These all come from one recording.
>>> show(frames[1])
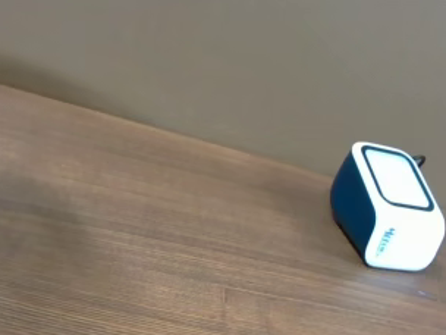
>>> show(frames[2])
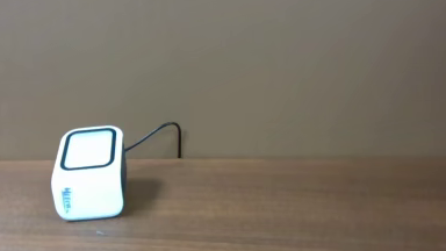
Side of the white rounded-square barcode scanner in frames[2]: left.
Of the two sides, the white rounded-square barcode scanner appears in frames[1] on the right.
